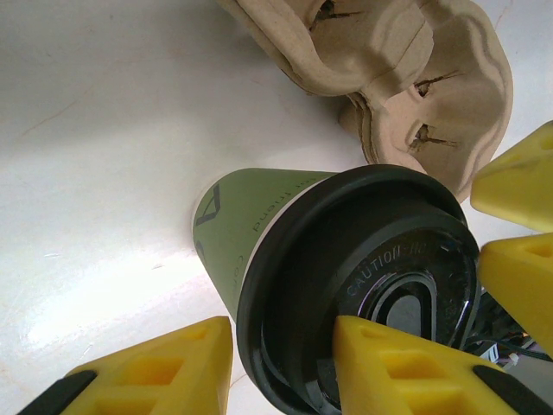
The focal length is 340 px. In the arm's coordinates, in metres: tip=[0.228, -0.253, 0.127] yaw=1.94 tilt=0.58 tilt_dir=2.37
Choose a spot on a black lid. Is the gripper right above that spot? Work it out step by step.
Black lid: pixel (380, 260)
Spot straight below the gripper: (282, 333)
Gap right in the picture ≈ 0.026 m
Gap up in the picture ≈ 0.019 m
Picture right, in the arm's axes = (cos(yaw), sin(yaw)) = (cos(1.94), sin(1.94)) = (-0.361, 0.933)
Picture up, in the arm's axes = (-sin(yaw), cos(yaw)) = (-0.933, -0.361)
Move = gap right * picture right + gap up * picture up = 0.026 * (-0.361, 0.933) + 0.019 * (-0.933, -0.361) = (-0.027, 0.017) m
New position = tip + move = (0.228, -0.253) + (-0.027, 0.017) = (0.201, -0.236) m
Length of the move = sqrt((-0.027)^2 + 0.017^2) = 0.032 m
Lined up (within 0.02 m)? 0.032 >= 0.02, so no
